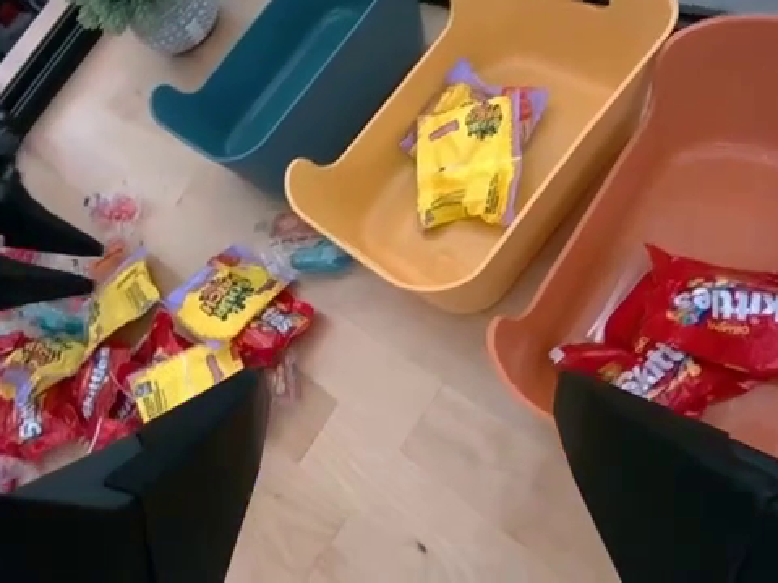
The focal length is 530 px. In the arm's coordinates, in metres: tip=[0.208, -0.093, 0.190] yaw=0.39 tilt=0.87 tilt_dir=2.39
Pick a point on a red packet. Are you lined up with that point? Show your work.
Red packet: pixel (728, 314)
Where the gripper would land if it went straight down: (553, 468)
Offset right in the image: about 0.091 m
Offset up in the image: about 0.064 m
Image right, in the arm's axes = (cos(yaw), sin(yaw)) = (cos(0.39), sin(0.39)) = (0.925, 0.380)
Image up, in the arm's axes = (-sin(yaw), cos(yaw)) = (-0.380, 0.925)
Move = offset right * image right + offset up * image up = 0.091 * (0.925, 0.380) + 0.064 * (-0.380, 0.925) = (0.060, 0.094) m
Goal = tip + move = (0.208, -0.093) + (0.060, 0.094) = (0.268, 0.001) m
Distance to move = sqrt(0.060^2 + 0.094^2) = 0.112 m
Lined up (within 0.02 m)? 0.112 >= 0.02, so no
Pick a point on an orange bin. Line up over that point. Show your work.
Orange bin: pixel (574, 47)
Where the gripper would land if it went straight down: (553, 468)
Offset right in the image: about 0.050 m
Offset up in the image: about 0.249 m
Image right, in the arm's axes = (cos(yaw), sin(yaw)) = (cos(0.39), sin(0.39)) = (0.925, 0.380)
Image up, in the arm's axes = (-sin(yaw), cos(yaw)) = (-0.380, 0.925)
Move = offset right * image right + offset up * image up = 0.050 * (0.925, 0.380) + 0.249 * (-0.380, 0.925) = (-0.048, 0.249) m
Goal = tip + move = (0.208, -0.093) + (-0.048, 0.249) = (0.160, 0.156) m
Distance to move = sqrt((-0.048)^2 + 0.249^2) = 0.254 m
Lined up to begin with (within 0.02 m)? 0.254 >= 0.02, so no
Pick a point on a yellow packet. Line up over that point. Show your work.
Yellow packet: pixel (180, 378)
Where the gripper would land if it went straight down: (553, 468)
Offset right in the image: about -0.222 m
Offset up in the image: about 0.061 m
Image right, in the arm's axes = (cos(yaw), sin(yaw)) = (cos(0.39), sin(0.39)) = (0.925, 0.380)
Image up, in the arm's axes = (-sin(yaw), cos(yaw)) = (-0.380, 0.925)
Move = offset right * image right + offset up * image up = -0.222 * (0.925, 0.380) + 0.061 * (-0.380, 0.925) = (-0.229, -0.028) m
Goal = tip + move = (0.208, -0.093) + (-0.229, -0.028) = (-0.021, -0.121) m
Distance to move = sqrt((-0.229)^2 + (-0.028)^2) = 0.231 m
Lined up to begin with (within 0.02 m)? 0.231 >= 0.02, so no
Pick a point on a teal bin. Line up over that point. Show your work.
Teal bin: pixel (256, 112)
Where the gripper would land if it went straight down: (553, 468)
Offset right in the image: about -0.209 m
Offset up in the image: about 0.307 m
Image right, in the arm's axes = (cos(yaw), sin(yaw)) = (cos(0.39), sin(0.39)) = (0.925, 0.380)
Image up, in the arm's axes = (-sin(yaw), cos(yaw)) = (-0.380, 0.925)
Move = offset right * image right + offset up * image up = -0.209 * (0.925, 0.380) + 0.307 * (-0.380, 0.925) = (-0.310, 0.205) m
Goal = tip + move = (0.208, -0.093) + (-0.310, 0.205) = (-0.102, 0.112) m
Distance to move = sqrt((-0.310)^2 + 0.205^2) = 0.372 m
Lined up to begin with (within 0.02 m)? 0.372 >= 0.02, so no
